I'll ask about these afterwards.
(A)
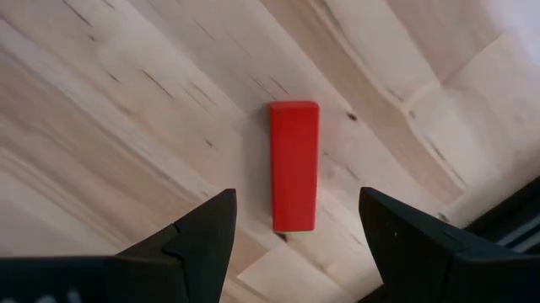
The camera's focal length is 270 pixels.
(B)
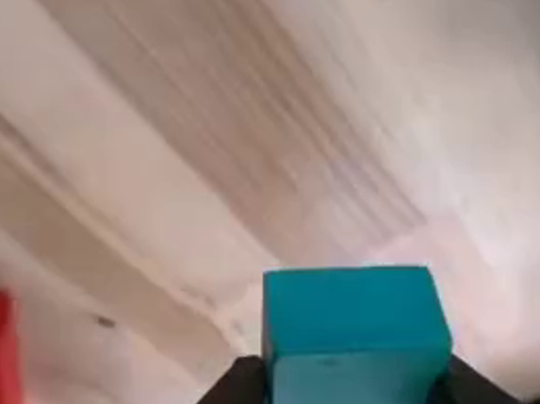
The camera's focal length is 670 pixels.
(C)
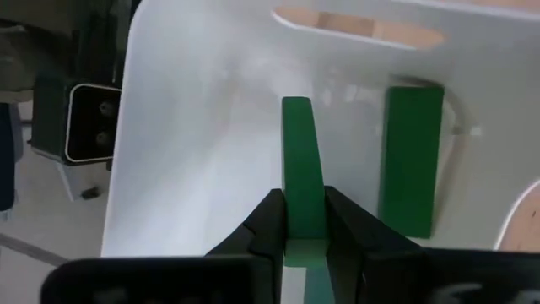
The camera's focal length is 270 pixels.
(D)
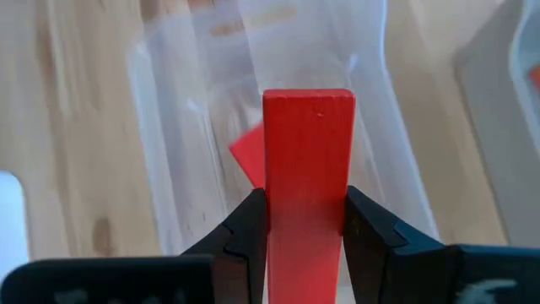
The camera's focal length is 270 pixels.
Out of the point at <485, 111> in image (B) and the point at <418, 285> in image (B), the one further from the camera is the point at <485, 111> in image (B).
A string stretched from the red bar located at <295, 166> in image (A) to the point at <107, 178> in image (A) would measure 10.8 cm.
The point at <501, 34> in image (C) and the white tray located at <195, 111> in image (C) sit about 15.7 cm from each other.
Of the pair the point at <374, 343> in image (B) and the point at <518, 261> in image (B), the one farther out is the point at <518, 261> in image (B).
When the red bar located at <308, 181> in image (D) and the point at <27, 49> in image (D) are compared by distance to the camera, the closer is the red bar located at <308, 181> in image (D).
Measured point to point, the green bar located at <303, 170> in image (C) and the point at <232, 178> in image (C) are 8.3 cm apart.
